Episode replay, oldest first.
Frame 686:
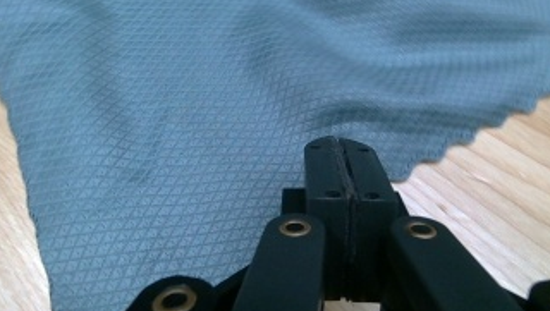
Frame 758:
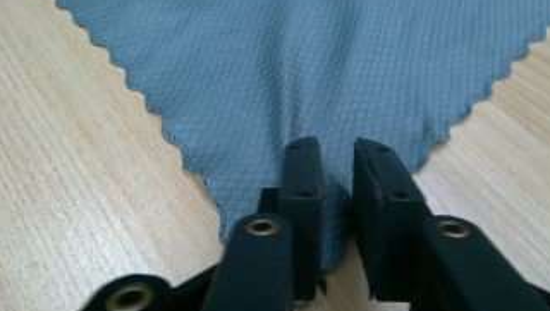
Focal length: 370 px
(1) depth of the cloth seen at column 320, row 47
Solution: 5.4 inches
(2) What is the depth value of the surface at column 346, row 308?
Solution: 3.8 inches
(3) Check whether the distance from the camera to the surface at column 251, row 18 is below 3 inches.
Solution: no
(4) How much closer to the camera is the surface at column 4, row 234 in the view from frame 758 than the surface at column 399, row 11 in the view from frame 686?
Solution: 1.1 inches
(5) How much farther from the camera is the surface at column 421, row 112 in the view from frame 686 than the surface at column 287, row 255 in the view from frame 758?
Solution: 2.4 inches
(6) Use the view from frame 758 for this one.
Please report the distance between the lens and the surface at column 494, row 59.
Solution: 5.3 inches
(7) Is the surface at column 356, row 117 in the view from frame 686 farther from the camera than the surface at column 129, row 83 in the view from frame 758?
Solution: no
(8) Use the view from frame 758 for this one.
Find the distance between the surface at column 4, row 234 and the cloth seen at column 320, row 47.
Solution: 4.6 inches
